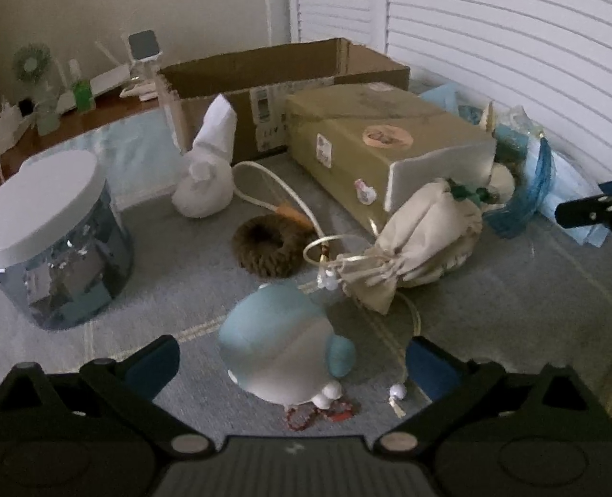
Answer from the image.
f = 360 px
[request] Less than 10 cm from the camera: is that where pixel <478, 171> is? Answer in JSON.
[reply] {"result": false}
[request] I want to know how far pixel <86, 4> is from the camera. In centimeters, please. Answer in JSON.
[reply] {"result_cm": 61.1}
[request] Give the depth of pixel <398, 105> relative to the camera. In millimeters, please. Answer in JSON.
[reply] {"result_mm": 230}
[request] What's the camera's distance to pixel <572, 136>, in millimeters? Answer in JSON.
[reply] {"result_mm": 301}
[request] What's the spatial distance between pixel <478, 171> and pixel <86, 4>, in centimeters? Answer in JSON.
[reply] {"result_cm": 96.5}
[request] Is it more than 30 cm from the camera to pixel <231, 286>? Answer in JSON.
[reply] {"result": false}
